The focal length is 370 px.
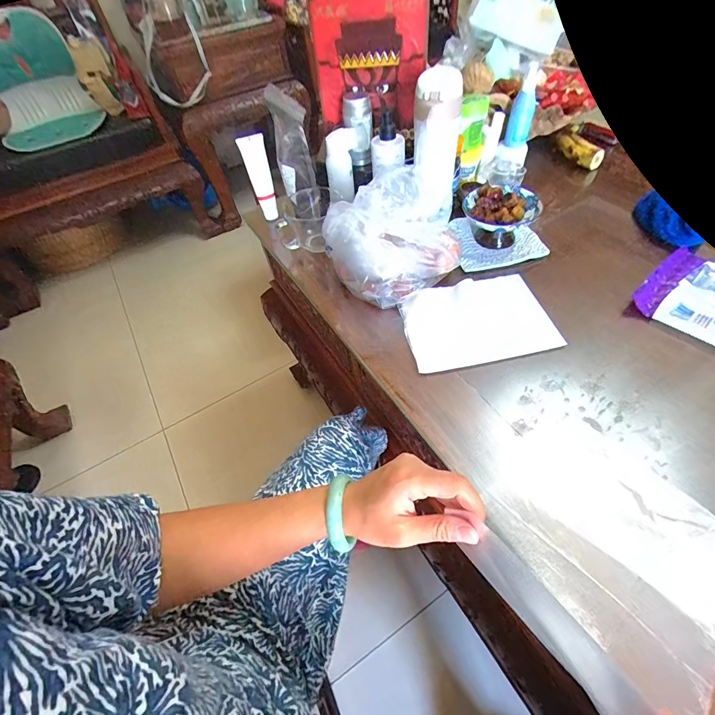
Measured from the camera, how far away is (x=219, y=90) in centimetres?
143.0

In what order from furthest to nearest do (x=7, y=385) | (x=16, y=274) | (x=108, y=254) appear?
(x=108, y=254), (x=16, y=274), (x=7, y=385)

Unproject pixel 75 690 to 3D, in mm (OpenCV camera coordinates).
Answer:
(-136, 161, 181)

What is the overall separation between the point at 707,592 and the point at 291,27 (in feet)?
6.241

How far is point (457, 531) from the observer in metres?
0.288

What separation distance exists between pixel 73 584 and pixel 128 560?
87mm

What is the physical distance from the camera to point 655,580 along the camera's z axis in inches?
12.83

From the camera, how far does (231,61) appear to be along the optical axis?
4.559 ft

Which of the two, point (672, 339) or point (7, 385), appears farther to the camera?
point (7, 385)

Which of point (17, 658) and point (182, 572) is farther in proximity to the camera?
point (182, 572)

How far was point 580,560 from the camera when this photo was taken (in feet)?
1.097

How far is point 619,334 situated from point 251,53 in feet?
5.247

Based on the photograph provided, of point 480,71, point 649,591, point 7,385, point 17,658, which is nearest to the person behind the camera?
point 17,658

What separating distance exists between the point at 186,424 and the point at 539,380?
1.096 meters

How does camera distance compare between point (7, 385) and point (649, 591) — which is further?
point (7, 385)

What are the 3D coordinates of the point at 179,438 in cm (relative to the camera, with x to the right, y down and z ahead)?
(-58.1, 26.3, 121.8)

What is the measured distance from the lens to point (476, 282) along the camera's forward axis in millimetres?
572

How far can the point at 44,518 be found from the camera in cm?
24.1

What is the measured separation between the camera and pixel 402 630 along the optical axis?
830mm

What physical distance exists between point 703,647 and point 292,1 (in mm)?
2054

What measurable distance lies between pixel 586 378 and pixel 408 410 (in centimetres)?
21.8

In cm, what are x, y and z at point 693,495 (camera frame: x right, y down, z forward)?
(32.9, 13.5, 36.7)

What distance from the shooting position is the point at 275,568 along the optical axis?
456mm
